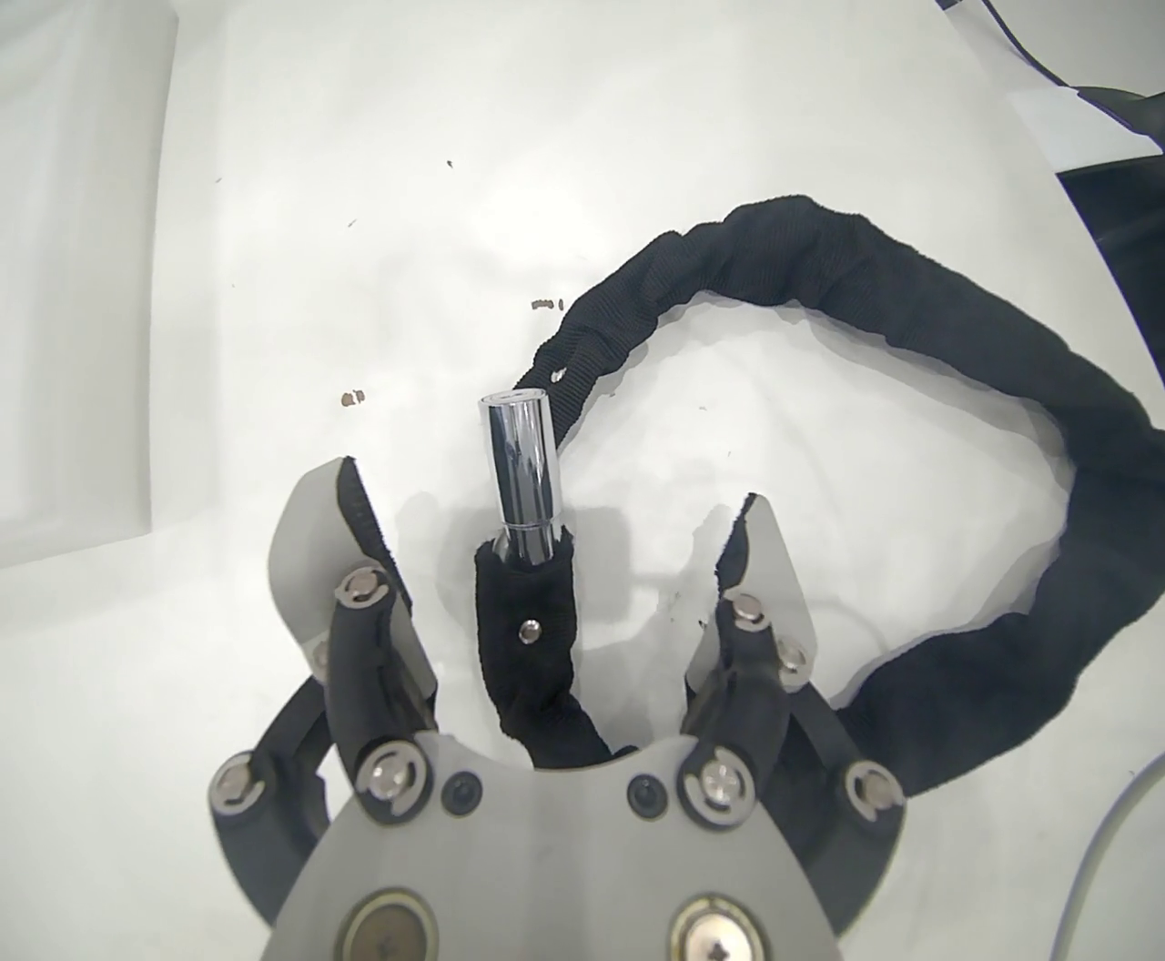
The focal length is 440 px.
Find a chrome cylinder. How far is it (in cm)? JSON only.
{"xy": [521, 475], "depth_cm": 10.9}
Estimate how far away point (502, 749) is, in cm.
13.9
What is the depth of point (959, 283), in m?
0.125
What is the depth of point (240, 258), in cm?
17.9
